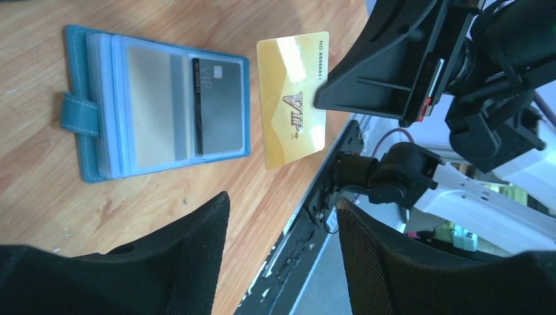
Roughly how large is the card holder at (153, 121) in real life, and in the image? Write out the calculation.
Real size ≈ 16.0 cm
Edge pixels: (62, 104), (248, 104)
Size in pixels = 248 − 62 = 186 px
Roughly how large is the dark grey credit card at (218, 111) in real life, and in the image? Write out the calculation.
Real size ≈ 8.6 cm
Edge pixels: (216, 60), (220, 152)
Size in pixels = √((220 − 216)² + (152 − 60)²) = 92 px
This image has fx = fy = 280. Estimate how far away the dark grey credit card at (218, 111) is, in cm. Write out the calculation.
Distance from the camera = focal length × real size / size in pixels = 280 × 8.6 / 92 = 26.2 cm
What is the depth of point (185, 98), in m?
0.237
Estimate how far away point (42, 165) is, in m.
0.177
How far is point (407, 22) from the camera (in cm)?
19.5
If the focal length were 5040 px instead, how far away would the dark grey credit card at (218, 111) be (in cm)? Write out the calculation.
Distance from the camera = focal length × real size / size in pixels = 5040 × 8.6 / 92 = 471.1 cm
